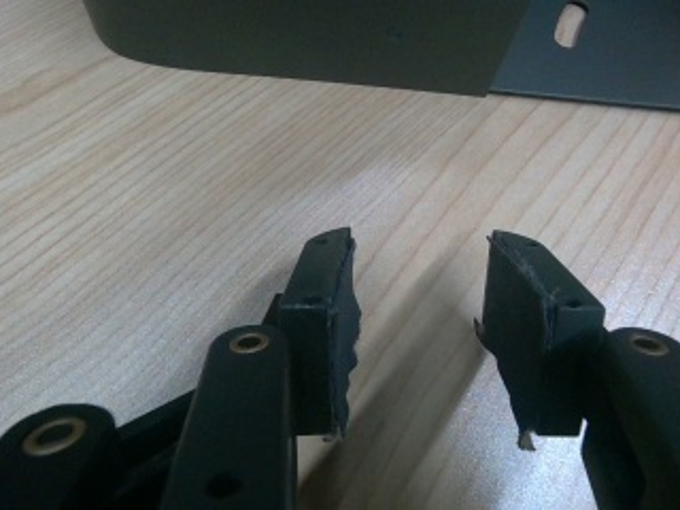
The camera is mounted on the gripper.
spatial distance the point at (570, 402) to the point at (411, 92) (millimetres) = 102
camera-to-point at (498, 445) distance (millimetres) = 100
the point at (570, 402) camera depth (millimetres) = 70
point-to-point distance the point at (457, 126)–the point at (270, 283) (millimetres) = 72
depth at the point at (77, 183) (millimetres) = 122
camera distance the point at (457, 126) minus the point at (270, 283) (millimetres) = 22
